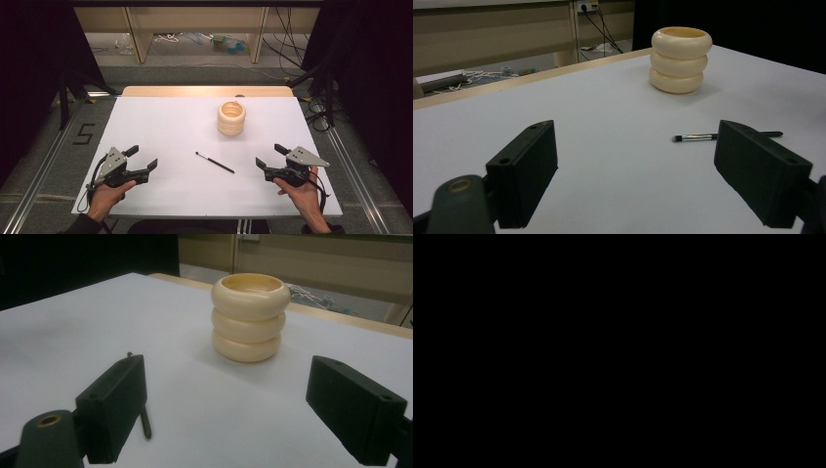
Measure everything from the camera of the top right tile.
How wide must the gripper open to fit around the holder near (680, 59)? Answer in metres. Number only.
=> 0.098
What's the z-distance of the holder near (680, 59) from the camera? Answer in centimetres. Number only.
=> 35.0
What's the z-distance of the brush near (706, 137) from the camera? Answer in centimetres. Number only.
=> 28.7
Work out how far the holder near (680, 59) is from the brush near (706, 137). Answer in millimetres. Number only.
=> 140
